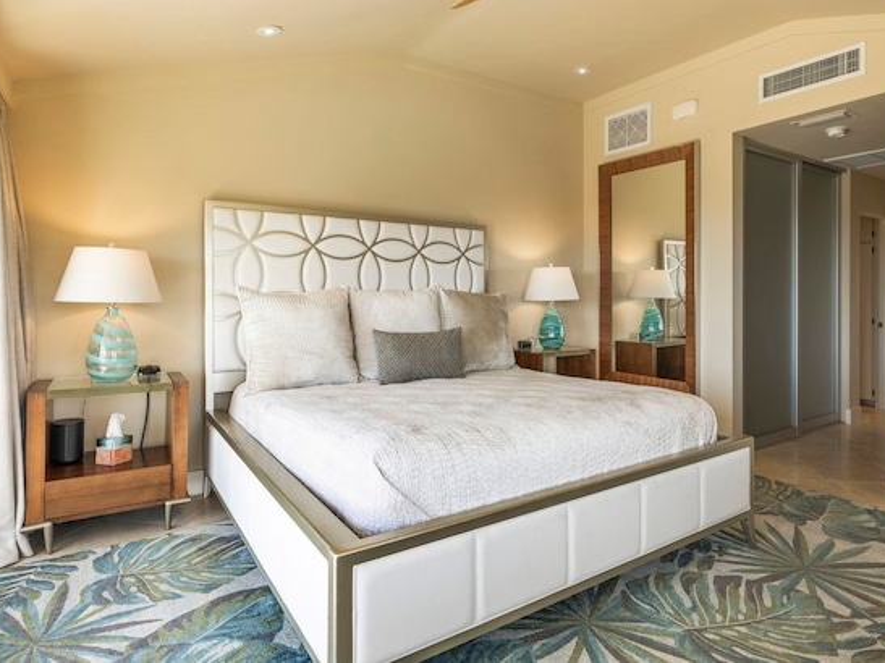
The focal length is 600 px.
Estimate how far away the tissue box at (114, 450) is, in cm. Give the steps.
Endpoints: (95, 450), (132, 450)
Actual size ≈ 19.1 cm
Size in pixels = 132 − 95 = 37 px
Distance from the camera = focal length × actual size ÷ size in pixels = 600 × 19.1 ÷ 37 = 309.7 cm
